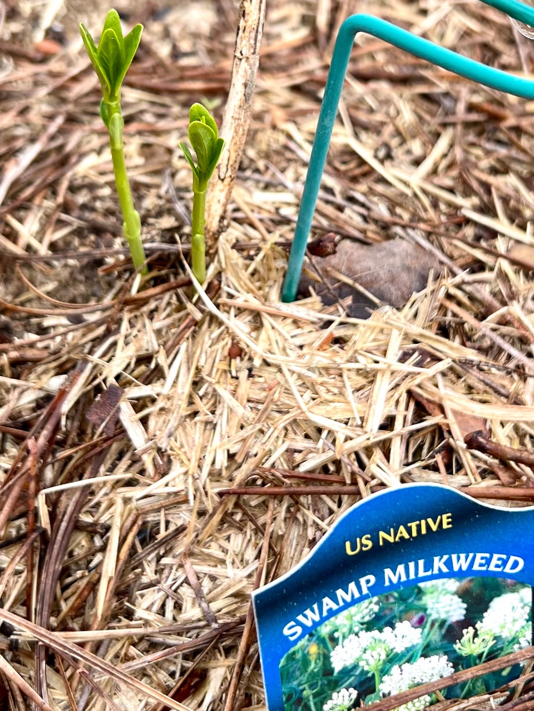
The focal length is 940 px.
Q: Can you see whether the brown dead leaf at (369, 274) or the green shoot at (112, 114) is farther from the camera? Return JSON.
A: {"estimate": "brown dead leaf"}
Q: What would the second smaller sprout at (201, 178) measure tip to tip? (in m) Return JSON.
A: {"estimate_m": 0.052}
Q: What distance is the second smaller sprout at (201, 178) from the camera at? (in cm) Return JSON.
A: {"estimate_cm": 28.7}
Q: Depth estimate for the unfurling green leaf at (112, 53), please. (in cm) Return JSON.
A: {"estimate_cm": 27.1}
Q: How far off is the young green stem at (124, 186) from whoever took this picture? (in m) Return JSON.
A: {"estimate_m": 0.303}
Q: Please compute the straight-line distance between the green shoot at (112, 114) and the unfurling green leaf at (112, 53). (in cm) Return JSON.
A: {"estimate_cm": 2.0}
